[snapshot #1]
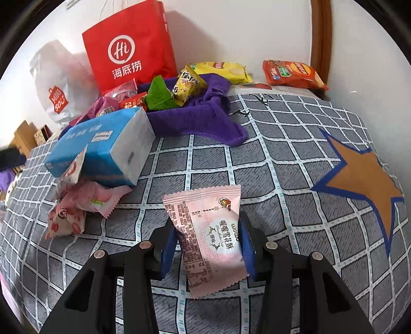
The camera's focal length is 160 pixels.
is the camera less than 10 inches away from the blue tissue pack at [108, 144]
yes
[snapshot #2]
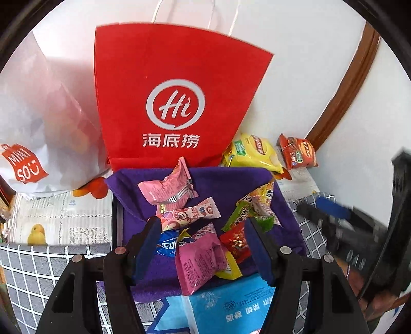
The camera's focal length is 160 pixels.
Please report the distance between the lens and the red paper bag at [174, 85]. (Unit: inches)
7.0 inches
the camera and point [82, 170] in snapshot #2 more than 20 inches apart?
no
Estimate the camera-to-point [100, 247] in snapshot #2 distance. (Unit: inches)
7.6 inches
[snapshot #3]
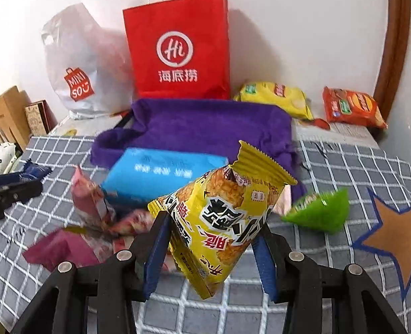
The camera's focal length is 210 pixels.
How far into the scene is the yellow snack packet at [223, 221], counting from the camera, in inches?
3.3 inches
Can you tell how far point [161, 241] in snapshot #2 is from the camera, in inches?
8.5 inches
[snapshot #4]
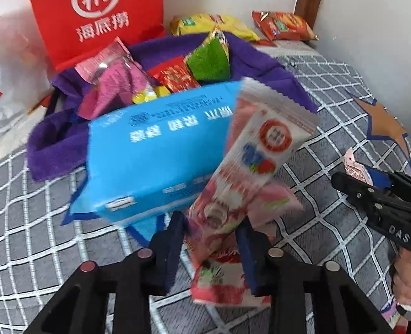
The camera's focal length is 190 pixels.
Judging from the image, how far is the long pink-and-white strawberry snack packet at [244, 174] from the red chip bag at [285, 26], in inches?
20.3 inches
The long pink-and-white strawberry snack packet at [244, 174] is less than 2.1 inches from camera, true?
no
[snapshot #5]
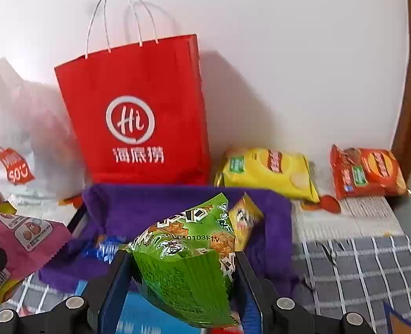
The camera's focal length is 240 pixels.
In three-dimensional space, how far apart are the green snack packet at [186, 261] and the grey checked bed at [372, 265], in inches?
13.8 inches
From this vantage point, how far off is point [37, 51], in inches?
15.3 inches
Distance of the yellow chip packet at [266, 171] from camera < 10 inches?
no
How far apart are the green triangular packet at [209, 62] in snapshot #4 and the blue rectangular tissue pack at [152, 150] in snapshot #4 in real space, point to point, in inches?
6.3 inches
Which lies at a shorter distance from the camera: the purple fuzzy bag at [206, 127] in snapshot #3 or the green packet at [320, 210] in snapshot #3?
the green packet
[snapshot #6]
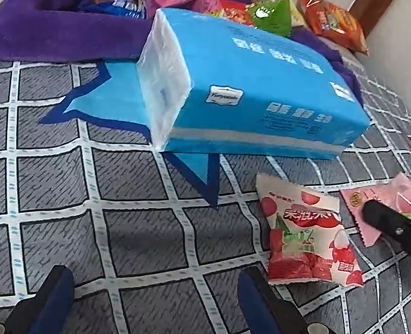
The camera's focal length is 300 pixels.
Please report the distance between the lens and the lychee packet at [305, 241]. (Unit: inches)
5.9 inches
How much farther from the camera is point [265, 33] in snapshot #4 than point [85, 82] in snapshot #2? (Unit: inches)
7.9 inches
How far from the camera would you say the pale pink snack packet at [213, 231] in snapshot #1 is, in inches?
3.8 inches
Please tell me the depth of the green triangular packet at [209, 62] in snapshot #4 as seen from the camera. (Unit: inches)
8.7 inches
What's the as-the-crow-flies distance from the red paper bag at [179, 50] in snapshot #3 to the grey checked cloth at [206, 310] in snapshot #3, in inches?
18.1 inches
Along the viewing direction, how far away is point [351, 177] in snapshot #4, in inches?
5.9 inches
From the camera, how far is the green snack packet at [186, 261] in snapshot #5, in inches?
2.9 inches
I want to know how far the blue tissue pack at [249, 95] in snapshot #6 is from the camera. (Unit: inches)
5.9 inches
